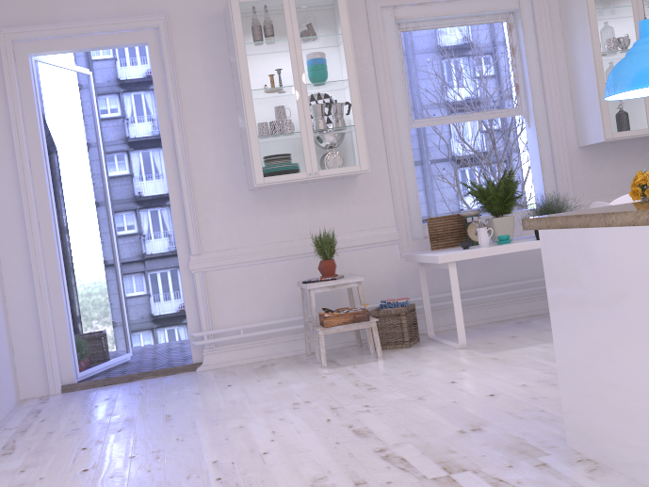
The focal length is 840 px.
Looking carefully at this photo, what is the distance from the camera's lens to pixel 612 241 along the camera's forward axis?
8.39 ft

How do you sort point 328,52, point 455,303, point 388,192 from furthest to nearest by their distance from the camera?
point 388,192
point 328,52
point 455,303

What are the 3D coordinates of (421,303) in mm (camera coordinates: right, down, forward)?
(733, 455, 6328)

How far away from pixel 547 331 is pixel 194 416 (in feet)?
8.21

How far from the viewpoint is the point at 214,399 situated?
4.83 m

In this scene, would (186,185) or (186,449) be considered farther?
(186,185)

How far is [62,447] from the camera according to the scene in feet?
13.6

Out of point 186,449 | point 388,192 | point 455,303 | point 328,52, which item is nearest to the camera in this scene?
point 186,449

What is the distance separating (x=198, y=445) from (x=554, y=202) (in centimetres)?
320

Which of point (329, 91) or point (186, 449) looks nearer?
point (186, 449)

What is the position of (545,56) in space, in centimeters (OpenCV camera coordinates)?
(173, -146, 652)

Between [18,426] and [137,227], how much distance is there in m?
4.52

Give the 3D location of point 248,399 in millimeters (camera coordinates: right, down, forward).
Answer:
(-429, 879, 4700)

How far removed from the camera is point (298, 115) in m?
5.75

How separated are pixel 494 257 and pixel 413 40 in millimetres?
1790

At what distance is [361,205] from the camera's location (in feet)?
20.5

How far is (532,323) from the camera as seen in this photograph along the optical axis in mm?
6033

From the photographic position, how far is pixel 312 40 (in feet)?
18.9

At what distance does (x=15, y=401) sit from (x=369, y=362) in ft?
7.87

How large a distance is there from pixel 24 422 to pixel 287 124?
2546 mm

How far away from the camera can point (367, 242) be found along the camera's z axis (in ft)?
20.4

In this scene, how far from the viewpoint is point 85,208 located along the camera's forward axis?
6504 mm
